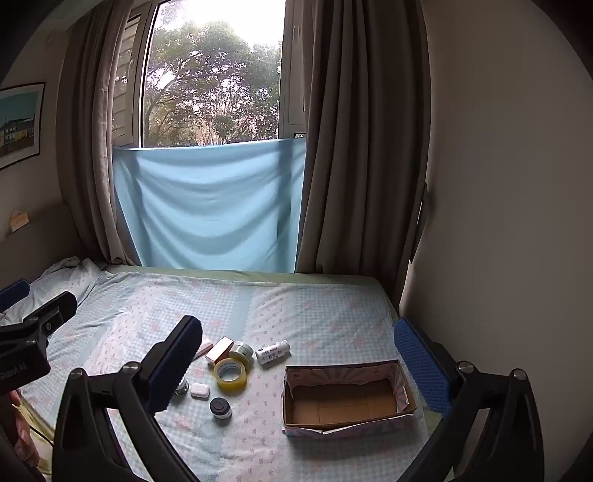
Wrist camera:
Question: does point (279,61) exceed 20 inches in distance from the camera
Yes or no?
Answer: Yes.

Question: How do point (149,165) and point (230,347) compare, which is closer to the camera?
Answer: Point (230,347).

Question: Which one is deeper in the image, point (136,348) or point (256,185)?
Answer: Point (256,185).

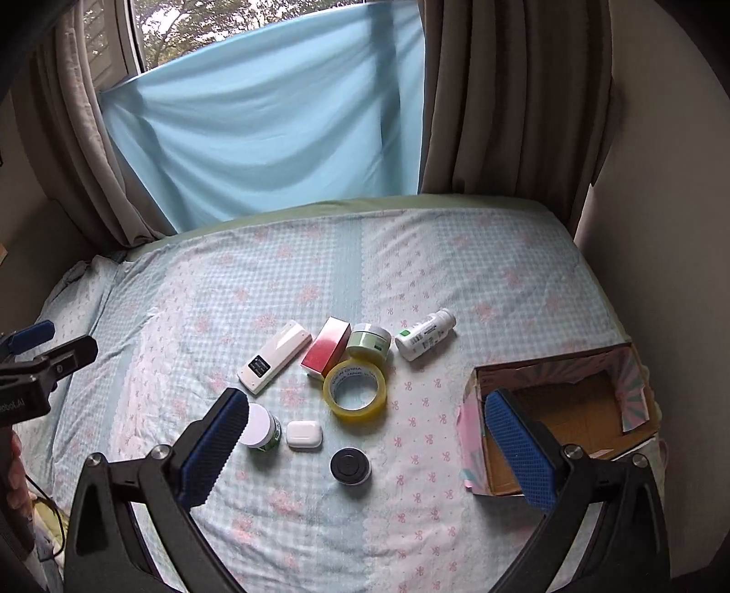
Question: does point (574,206) exceed 20 inches in distance from the camera
Yes or no?
Answer: Yes.

Question: How do point (323,258) and point (398,137) compare, which is closer to the camera?
Answer: Point (323,258).

Question: Which one is deeper in the image, point (562,499) or point (493,447)?
Answer: Point (493,447).

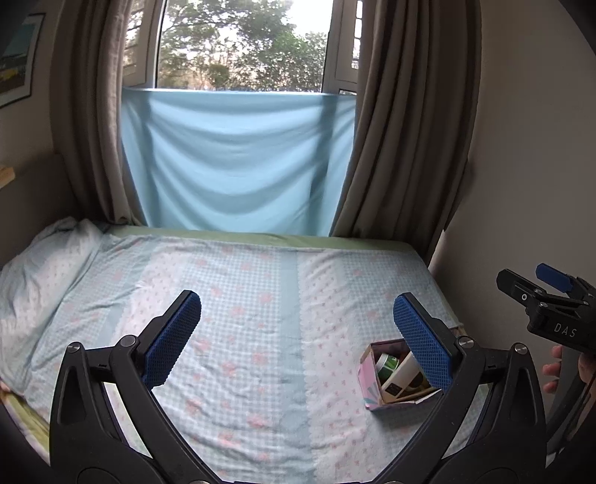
Question: does point (451,167) exceed 80 inches in distance from the camera
Yes or no?
Answer: No.

Question: How do point (208,184) and point (204,234) compare, which is closer to the camera?
Answer: Point (204,234).

Question: Which one is deeper in the image, point (340,124) or point (255,323)?
Answer: Point (340,124).

